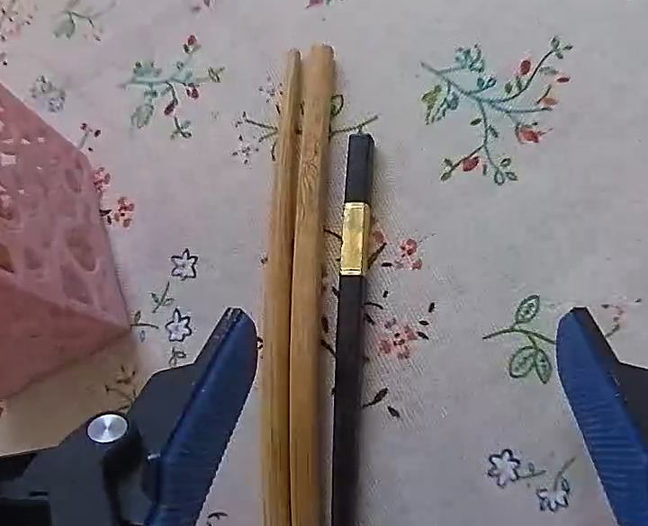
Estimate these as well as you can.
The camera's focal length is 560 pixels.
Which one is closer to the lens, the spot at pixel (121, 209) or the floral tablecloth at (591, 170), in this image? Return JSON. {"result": "floral tablecloth at (591, 170)"}
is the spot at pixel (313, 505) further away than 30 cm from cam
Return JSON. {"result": false}
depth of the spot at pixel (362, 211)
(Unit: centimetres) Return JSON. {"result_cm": 14.6}
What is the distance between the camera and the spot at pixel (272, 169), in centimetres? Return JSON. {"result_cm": 16.3}
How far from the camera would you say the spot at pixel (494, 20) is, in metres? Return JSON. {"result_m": 0.158}
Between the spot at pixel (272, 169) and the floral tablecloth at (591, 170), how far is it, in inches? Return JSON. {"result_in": 3.6}
